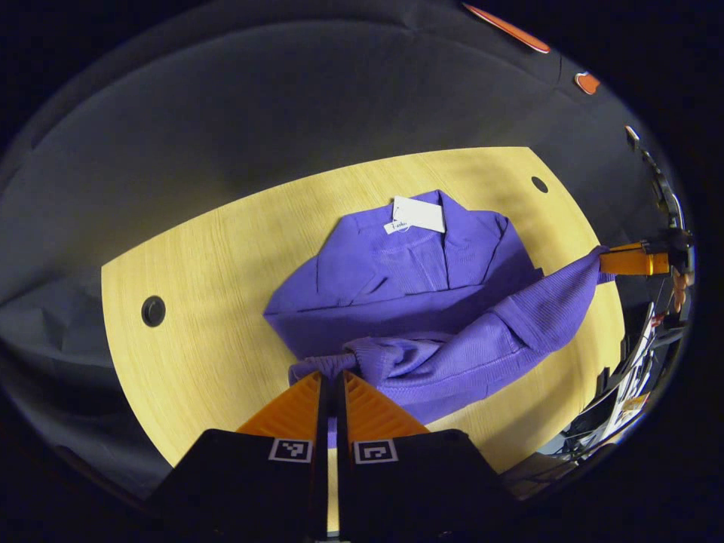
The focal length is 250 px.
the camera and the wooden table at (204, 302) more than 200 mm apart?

yes

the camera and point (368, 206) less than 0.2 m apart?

no

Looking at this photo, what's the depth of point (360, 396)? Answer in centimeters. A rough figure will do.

About 11 cm from the camera.

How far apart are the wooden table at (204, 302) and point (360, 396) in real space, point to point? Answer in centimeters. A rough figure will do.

30 cm

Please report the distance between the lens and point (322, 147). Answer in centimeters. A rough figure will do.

Looks like 30 cm.

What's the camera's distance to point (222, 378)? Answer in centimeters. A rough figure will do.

Its depth is about 26 cm.

